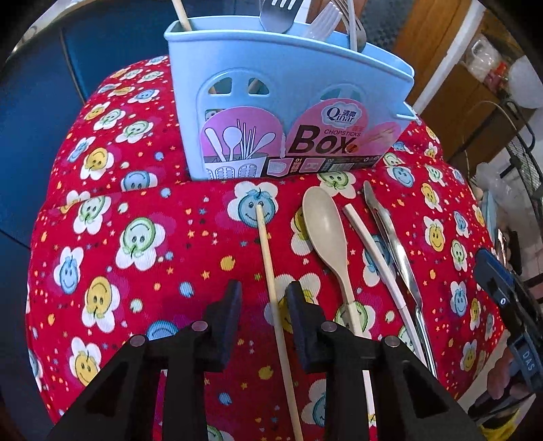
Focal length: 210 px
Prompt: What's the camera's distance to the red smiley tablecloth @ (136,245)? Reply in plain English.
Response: Looks like 12.4 centimetres.

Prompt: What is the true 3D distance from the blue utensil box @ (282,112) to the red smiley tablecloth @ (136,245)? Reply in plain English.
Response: 12.6 centimetres

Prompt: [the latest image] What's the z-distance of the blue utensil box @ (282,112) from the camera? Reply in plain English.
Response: The blue utensil box @ (282,112) sits about 10.4 centimetres away.

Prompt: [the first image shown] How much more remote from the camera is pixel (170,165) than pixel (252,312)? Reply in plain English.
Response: Just about 4.9 centimetres.

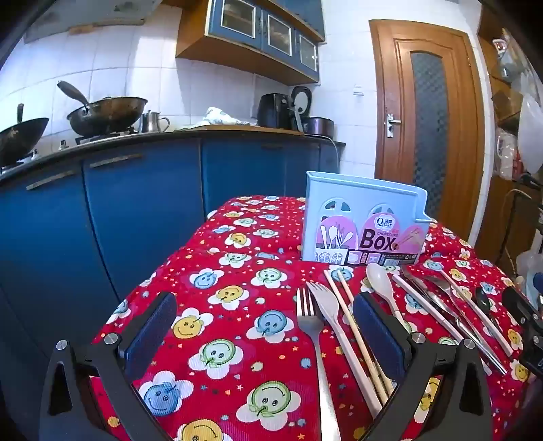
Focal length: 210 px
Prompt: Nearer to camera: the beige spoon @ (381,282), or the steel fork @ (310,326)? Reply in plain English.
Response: I'd say the steel fork.

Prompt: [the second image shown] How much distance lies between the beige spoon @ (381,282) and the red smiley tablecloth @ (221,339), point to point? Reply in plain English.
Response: Roughly 17.6 centimetres in a straight line.

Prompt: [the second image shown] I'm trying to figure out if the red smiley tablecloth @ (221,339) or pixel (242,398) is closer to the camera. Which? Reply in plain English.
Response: Pixel (242,398) is nearer.

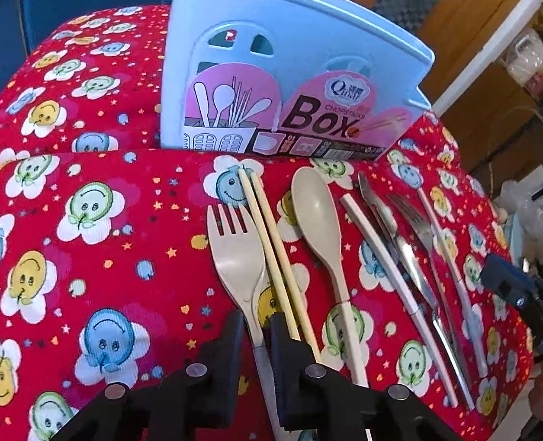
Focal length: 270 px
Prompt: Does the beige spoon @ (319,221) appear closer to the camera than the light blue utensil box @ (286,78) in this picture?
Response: No.

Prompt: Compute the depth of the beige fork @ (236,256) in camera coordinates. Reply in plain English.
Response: Its depth is about 13.1 centimetres.

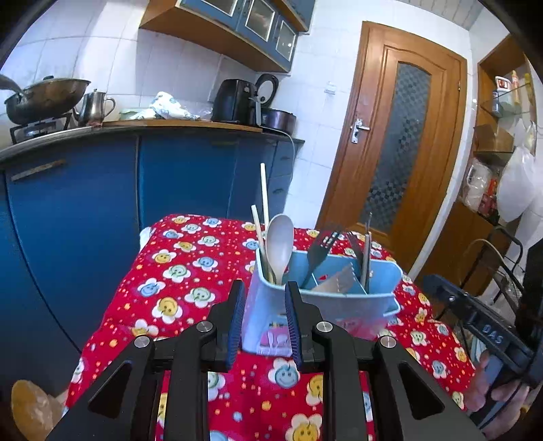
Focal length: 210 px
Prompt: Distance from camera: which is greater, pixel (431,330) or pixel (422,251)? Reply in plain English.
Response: Looks like pixel (422,251).

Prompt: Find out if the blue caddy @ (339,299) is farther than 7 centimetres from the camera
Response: Yes.

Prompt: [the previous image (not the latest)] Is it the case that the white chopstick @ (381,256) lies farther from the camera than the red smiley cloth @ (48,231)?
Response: Yes.

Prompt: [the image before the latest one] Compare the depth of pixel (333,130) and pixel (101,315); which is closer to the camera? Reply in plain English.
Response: Pixel (101,315) sits closer.

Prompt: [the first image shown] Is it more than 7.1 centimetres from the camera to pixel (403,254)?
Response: Yes.

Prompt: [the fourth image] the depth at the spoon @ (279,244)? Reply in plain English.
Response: Roughly 20.4 centimetres from the viewpoint.

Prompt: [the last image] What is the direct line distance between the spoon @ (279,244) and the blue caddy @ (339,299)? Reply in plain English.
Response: approx 7.7 centimetres

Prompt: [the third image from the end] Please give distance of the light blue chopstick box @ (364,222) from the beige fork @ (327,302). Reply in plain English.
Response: Just about 11.3 centimetres.

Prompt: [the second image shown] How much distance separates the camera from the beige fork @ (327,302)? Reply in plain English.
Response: 18.7 centimetres or so.

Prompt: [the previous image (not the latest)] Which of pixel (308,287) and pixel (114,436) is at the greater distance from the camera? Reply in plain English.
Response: Pixel (308,287) lies farther out.

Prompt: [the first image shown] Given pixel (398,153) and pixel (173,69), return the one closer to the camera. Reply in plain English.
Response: Going with pixel (173,69).

